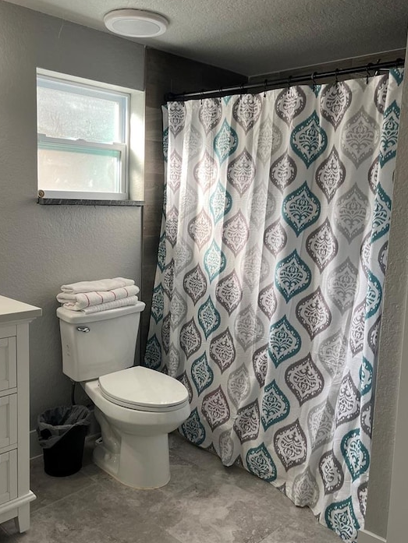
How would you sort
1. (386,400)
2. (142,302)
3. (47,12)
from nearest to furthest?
(386,400), (47,12), (142,302)

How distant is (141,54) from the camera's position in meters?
2.85

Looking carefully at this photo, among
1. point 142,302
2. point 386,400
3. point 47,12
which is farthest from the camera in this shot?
point 142,302

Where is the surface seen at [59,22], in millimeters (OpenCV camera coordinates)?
(-715, -1232, 2485)

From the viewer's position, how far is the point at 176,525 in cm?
219

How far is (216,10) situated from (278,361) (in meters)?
1.64

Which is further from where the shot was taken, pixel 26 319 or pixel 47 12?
pixel 47 12

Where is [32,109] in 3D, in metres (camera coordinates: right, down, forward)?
(-0.83, -0.79, 2.45)

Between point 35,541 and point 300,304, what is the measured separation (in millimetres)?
1480

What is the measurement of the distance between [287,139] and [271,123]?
138mm

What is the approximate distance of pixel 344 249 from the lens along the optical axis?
219cm

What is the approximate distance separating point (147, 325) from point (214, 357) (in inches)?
21.9

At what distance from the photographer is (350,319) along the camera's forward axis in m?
2.20

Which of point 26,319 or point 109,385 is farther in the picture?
point 109,385

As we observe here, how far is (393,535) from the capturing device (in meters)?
1.92

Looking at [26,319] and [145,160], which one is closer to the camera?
[26,319]

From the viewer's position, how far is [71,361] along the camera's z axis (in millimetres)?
2612

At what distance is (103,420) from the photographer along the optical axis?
104 inches

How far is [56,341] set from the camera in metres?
2.71

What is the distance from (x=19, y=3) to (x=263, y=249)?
1.62m

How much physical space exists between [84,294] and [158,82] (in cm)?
133

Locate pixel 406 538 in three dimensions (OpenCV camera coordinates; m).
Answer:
(0.74, 0.98, 1.90)

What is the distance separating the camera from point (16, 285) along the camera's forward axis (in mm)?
2517
